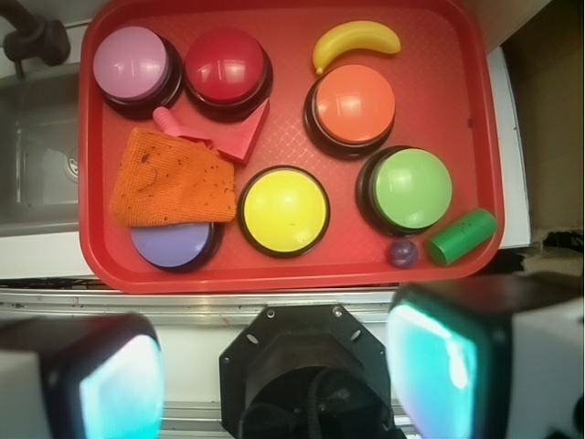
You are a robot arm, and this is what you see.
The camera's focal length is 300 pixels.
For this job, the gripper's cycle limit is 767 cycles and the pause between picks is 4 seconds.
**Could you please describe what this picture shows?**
A tray beside a sink holds several colourful dome buttons, a folded cloth, a toy banana and a few small blocks, with gripper fingers in the foreground.

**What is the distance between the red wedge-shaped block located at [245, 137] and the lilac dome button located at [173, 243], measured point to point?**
around 4.8 inches

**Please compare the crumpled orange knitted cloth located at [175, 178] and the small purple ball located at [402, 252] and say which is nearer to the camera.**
the crumpled orange knitted cloth

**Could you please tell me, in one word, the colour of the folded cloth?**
Orange

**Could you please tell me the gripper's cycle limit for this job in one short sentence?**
The gripper's cycle limit is 767 cycles.

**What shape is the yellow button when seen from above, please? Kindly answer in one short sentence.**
The yellow button is round.

